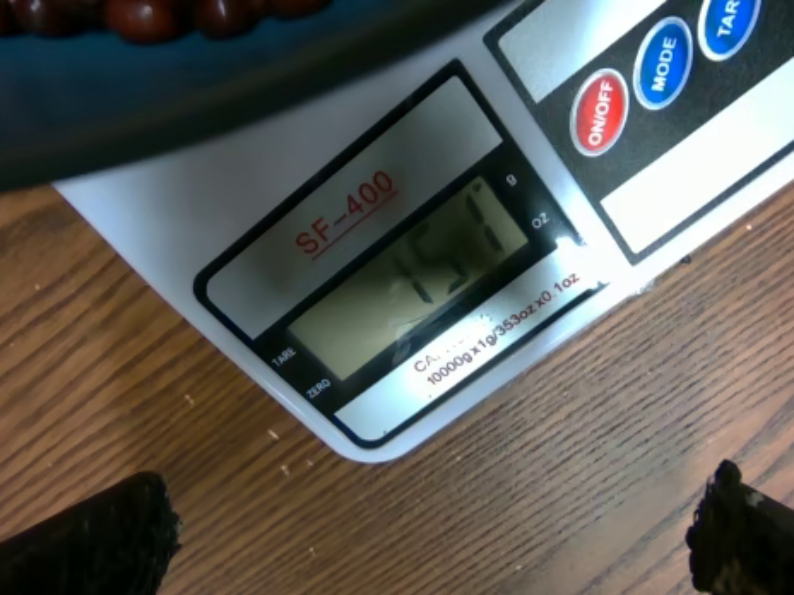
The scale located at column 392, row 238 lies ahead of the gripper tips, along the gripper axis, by 3.6 centimetres.
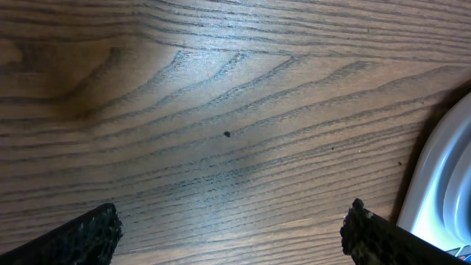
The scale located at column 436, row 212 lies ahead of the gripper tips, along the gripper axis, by 7.6 centimetres.
